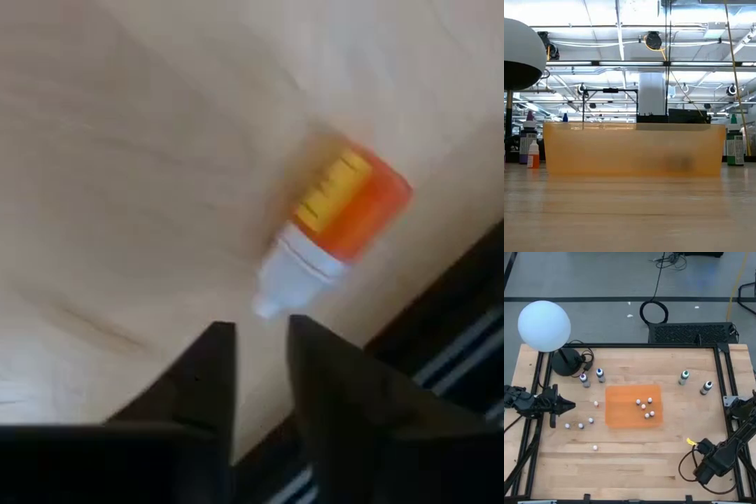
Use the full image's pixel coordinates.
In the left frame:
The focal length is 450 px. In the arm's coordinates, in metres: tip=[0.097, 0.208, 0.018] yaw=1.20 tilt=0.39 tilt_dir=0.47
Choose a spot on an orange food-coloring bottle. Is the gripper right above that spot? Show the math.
Orange food-coloring bottle: pixel (336, 221)
Spot straight below the gripper: (235, 281)
Offset right in the picture ≈ 0.020 m
Offset up in the picture ≈ 0.022 m
Picture right, in the arm's axes = (cos(yaw), sin(yaw)) = (cos(1.20), sin(1.20)) = (0.362, 0.932)
Picture up, in the arm's axes = (-sin(yaw), cos(yaw)) = (-0.932, 0.362)
Move = offset right · picture right + offset up · picture up = 0.020 · (0.362, 0.932) + 0.022 · (-0.932, 0.362) = (-0.013, 0.027) m
Target = tip + move = (0.097, 0.208) + (-0.013, 0.027) = (0.084, 0.235) m
Length of the move = √((-0.013)² + 0.027²) = 0.030 m
Lined up (within 0.02 m)? 0.030 ≥ 0.02, so no
